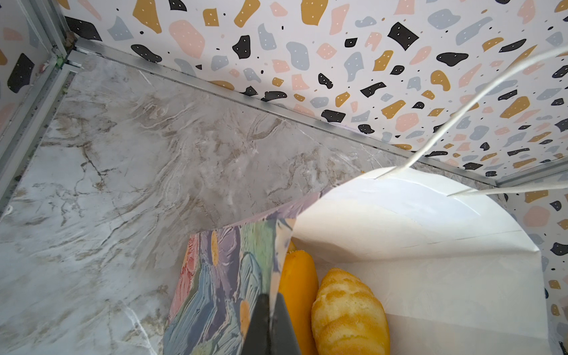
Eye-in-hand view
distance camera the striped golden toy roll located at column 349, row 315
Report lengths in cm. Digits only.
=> 18.1
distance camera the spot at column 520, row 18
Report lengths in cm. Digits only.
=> 36.3
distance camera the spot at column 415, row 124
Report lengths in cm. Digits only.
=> 56.7
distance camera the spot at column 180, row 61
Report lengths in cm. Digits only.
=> 40.9
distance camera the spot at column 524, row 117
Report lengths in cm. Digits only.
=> 54.4
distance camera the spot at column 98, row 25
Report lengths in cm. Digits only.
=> 34.9
